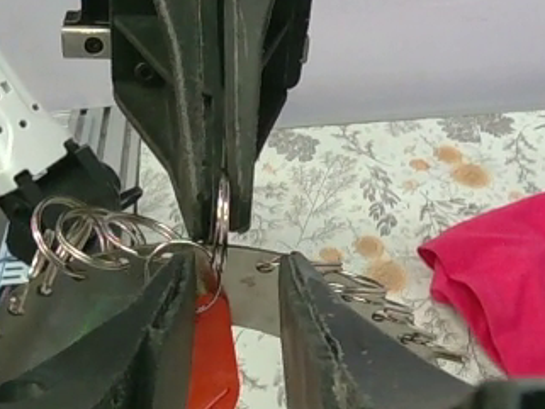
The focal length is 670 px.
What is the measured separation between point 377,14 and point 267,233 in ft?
1.022

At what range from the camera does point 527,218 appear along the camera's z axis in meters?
0.647

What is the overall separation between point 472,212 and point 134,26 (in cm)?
55.2

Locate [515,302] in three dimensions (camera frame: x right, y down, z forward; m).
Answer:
(0.197, 0.080, 0.552)

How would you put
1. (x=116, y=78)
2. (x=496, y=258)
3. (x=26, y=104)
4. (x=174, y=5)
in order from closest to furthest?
1. (x=174, y=5)
2. (x=116, y=78)
3. (x=26, y=104)
4. (x=496, y=258)

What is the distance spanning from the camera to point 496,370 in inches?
21.19

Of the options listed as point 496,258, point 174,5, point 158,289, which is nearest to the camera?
point 158,289

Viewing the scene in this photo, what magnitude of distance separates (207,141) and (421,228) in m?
0.538

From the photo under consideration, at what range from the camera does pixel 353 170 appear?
2.393 feet

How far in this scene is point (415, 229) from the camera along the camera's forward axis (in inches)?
26.05

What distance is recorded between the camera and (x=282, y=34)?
0.198 m

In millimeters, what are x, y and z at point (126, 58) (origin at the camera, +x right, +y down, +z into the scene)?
(-43, -43, 194)

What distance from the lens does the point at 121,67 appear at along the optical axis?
195 mm

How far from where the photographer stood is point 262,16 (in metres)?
0.156

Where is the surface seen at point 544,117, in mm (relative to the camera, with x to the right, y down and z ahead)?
(322, -103, 800)

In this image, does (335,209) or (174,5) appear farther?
(335,209)

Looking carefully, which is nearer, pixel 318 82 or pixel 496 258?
pixel 496 258

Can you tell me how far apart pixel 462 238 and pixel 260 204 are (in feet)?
0.667

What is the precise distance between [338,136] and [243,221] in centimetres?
63.9

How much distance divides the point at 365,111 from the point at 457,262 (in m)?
0.340

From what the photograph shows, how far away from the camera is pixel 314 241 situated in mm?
651

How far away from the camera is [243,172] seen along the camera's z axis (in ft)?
0.491
